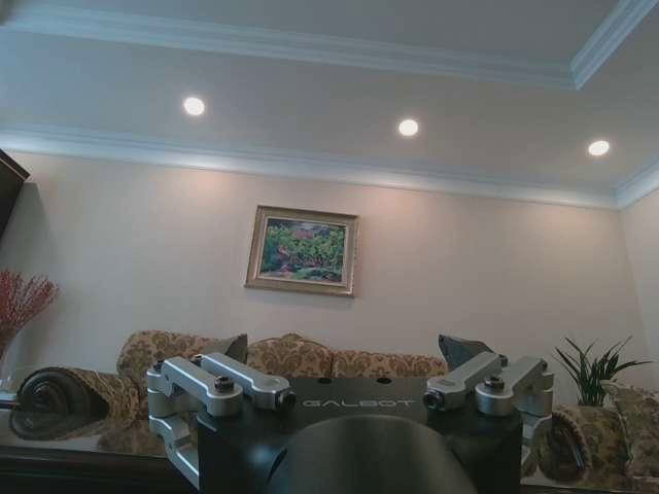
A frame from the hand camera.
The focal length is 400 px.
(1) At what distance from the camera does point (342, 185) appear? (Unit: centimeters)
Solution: About 329.0 centimeters from the camera.
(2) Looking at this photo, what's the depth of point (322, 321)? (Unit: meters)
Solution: Roughly 2.866 meters from the viewpoint.
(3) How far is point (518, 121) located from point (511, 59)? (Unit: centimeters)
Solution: It's about 48.2 centimeters.
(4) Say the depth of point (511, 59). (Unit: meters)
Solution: I'd estimate 2.450 meters.
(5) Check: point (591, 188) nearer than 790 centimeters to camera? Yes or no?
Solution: yes
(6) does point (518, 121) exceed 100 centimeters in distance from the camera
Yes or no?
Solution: yes
